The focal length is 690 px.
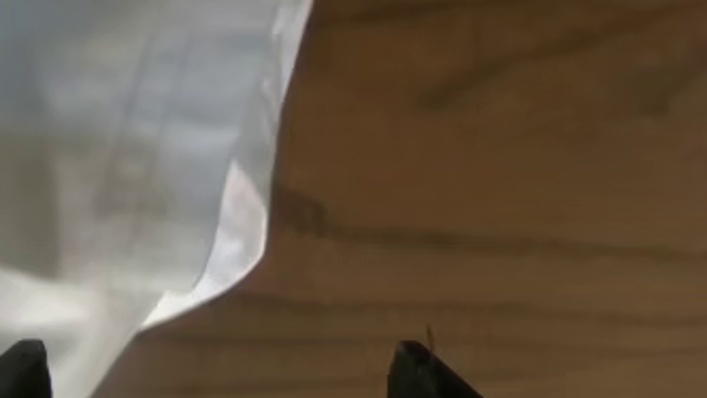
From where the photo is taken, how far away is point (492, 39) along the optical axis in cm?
17.4

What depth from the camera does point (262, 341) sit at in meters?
0.190

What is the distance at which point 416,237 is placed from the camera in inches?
7.72

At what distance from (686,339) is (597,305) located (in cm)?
5.7

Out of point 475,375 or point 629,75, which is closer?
point 629,75

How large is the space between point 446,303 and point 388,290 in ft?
0.073

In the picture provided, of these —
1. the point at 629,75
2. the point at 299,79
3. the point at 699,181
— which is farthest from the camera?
the point at 699,181

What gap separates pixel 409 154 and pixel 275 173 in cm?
3.7

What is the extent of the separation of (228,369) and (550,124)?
0.358 feet

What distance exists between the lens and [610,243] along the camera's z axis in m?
0.236

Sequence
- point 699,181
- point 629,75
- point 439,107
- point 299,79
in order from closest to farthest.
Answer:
point 299,79
point 439,107
point 629,75
point 699,181

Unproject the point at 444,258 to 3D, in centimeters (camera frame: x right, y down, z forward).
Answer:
(2.4, 1.6, 20.5)

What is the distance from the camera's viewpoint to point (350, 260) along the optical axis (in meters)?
0.189

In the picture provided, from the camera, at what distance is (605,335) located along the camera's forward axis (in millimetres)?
260

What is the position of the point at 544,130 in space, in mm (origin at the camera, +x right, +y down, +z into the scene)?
(50, -19, 198)

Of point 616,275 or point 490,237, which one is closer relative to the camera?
point 490,237

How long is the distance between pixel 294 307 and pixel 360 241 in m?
0.025

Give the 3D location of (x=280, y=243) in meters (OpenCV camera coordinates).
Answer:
(-0.019, 0.011, 0.176)

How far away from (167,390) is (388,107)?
0.094 metres

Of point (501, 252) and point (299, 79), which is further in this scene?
point (501, 252)

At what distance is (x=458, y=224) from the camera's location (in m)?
0.201

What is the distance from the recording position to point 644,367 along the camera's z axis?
28.2 cm

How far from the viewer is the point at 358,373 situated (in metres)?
0.214
